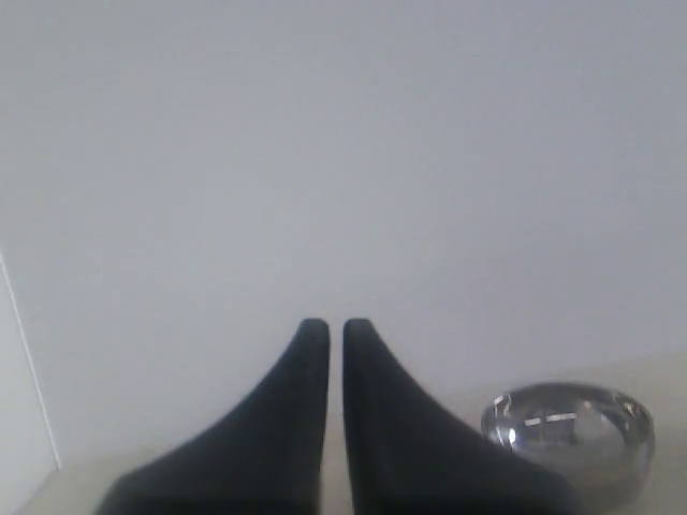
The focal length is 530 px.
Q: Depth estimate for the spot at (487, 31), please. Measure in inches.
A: 23.3 in
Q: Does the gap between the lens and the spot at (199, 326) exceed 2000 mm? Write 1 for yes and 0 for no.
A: 0
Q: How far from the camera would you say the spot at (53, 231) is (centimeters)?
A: 66.1 cm
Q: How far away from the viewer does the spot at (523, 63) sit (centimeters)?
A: 59.8 cm
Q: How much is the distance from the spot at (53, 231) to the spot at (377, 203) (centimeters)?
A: 40.3 cm
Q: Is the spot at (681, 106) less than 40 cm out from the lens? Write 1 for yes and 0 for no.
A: 0
